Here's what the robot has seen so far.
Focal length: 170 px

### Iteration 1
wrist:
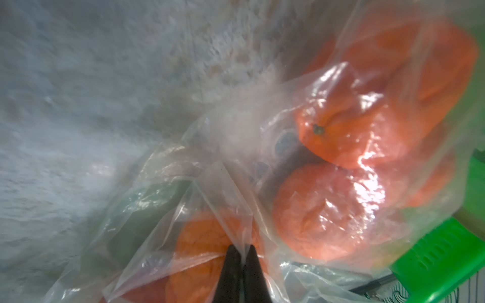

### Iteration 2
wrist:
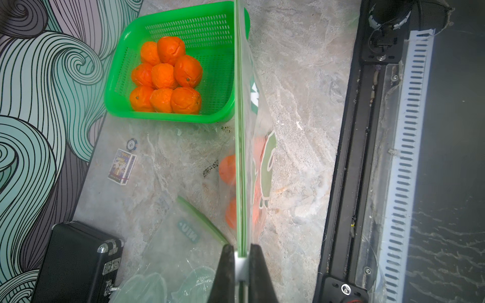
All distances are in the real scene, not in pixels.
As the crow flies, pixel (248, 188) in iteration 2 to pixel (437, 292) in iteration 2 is 42.7 centimetres.
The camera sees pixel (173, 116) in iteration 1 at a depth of 9.9 centimetres.
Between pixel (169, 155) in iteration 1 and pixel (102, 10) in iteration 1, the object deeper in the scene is pixel (169, 155) in iteration 1.
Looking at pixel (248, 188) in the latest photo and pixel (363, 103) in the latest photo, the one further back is pixel (363, 103) in the latest photo.
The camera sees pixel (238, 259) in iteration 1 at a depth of 8.2 centimetres.
